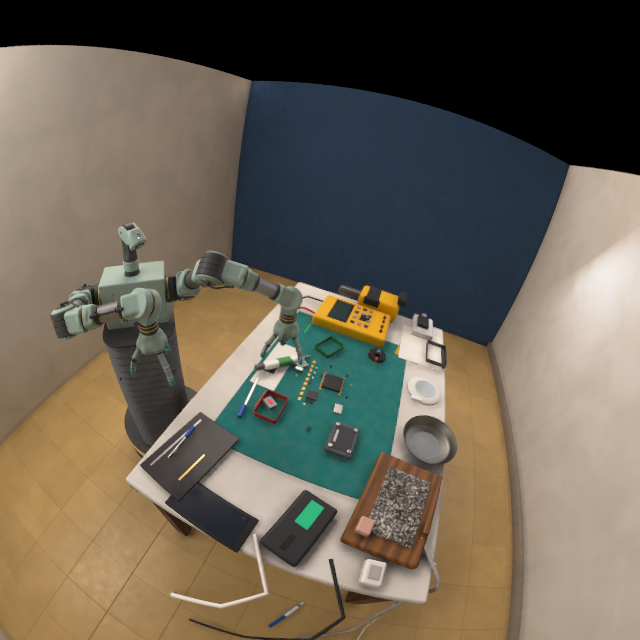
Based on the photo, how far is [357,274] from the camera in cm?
343.2

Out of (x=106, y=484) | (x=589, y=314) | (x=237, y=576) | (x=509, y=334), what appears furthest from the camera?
(x=509, y=334)

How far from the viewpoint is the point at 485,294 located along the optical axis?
3.022 meters

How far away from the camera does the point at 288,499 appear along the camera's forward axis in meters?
0.875

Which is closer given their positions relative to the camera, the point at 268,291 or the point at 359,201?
the point at 268,291

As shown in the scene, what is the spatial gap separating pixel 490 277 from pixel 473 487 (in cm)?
221.4

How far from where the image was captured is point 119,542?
102.3 centimetres

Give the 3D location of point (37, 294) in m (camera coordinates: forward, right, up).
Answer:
(1.335, -1.890, 0.171)

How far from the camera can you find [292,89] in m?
2.525

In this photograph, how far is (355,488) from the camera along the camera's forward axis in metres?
0.944

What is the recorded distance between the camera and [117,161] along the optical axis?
5.283 ft

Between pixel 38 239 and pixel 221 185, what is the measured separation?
2.171m

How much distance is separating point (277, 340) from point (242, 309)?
1.606m

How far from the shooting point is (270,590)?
1051 millimetres

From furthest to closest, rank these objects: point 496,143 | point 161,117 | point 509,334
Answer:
point 509,334, point 496,143, point 161,117

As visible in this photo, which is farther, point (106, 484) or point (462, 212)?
point (462, 212)

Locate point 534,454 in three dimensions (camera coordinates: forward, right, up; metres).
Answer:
(1.662, 1.618, -1.015)

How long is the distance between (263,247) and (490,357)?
10.196 feet

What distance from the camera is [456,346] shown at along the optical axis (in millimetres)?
3203

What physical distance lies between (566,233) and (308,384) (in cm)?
269.1

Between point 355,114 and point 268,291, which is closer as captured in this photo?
point 268,291

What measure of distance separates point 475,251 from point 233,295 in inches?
106.85

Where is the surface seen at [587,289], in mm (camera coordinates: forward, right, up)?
(1596, 2035, 232)
